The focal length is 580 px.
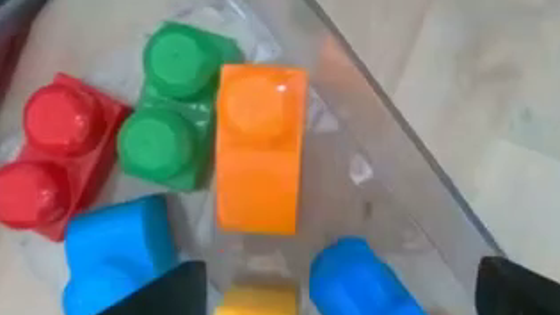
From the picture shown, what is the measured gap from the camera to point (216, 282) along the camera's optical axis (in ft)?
0.803

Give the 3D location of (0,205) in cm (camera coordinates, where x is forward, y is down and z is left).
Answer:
(21.2, 1.8, 10.3)

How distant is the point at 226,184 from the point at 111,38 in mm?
87

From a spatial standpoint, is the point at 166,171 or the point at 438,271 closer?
the point at 166,171

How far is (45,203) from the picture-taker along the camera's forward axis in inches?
8.38

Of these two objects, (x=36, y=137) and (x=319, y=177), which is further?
(x=319, y=177)

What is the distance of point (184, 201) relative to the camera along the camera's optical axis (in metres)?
0.246

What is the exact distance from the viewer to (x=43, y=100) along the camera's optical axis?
0.703 ft

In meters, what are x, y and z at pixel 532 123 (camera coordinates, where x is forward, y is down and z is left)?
(0.238, -0.014, -0.105)

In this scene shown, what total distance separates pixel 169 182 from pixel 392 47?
0.107 meters

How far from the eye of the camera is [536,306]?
3.26 inches

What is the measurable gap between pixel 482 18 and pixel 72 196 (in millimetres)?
181

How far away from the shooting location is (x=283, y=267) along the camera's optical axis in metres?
0.242

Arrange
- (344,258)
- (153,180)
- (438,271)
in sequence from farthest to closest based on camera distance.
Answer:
1. (438,271)
2. (153,180)
3. (344,258)

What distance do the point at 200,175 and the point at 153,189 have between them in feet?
0.093

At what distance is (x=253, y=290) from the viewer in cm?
22.9

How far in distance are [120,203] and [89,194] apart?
0.049 ft

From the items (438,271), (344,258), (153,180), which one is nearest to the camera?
(344,258)

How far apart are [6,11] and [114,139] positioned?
2.79 inches

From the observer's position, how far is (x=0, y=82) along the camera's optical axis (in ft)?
0.800

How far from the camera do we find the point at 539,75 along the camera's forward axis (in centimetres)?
23.8

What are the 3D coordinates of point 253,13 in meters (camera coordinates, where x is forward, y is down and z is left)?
(0.243, -0.060, 0.011)
